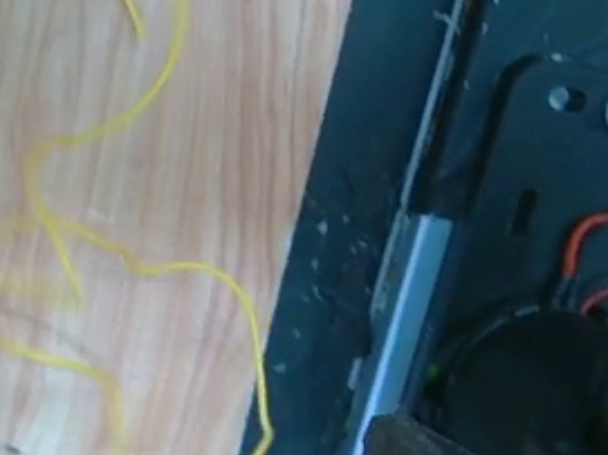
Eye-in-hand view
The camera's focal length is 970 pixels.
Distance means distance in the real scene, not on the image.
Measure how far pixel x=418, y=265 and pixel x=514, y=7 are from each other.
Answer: 8.0 centimeters.
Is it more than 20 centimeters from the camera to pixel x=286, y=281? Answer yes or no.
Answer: Yes.
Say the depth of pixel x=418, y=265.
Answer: 31.6 centimeters.
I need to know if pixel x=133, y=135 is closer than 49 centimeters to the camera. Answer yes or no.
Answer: Yes.
